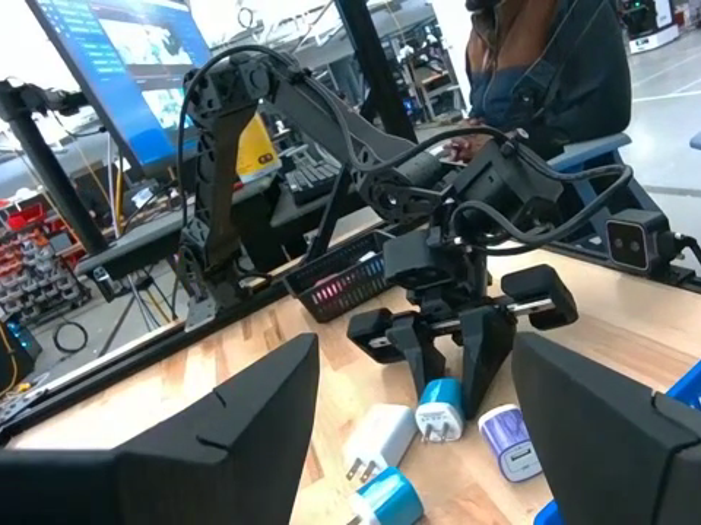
The point at <294, 321> from the point at <644, 26>, distance (cm)? Answer in JSON. Answer: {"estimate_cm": 499.3}
How far apart are the point at <171, 393> and the point at <97, 339> in real space, point to point (cm)? Answer in JSON. Answer: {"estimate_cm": 362.9}
Find the real distance, not the image one, between the point at <383, 121> and the point at <310, 168>. I need it in cm. Answer in JSON. Answer: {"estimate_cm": 45.9}
Find which of the point at <97, 339> and the point at <310, 168> lies farther from the camera. Answer in JSON. Answer: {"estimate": "point at <97, 339>"}
Estimate depth: the point at <494, 267>. I need it in cm. Answer in JSON. Answer: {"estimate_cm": 53.8}
How far does the point at <294, 321> lie from the point of view of this shot (cm)? Answer in JSON. Answer: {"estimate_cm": 64.0}
Could you estimate how far the point at <644, 26> is from the camera (cm)? Answer in JSON. Answer: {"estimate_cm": 415.4}
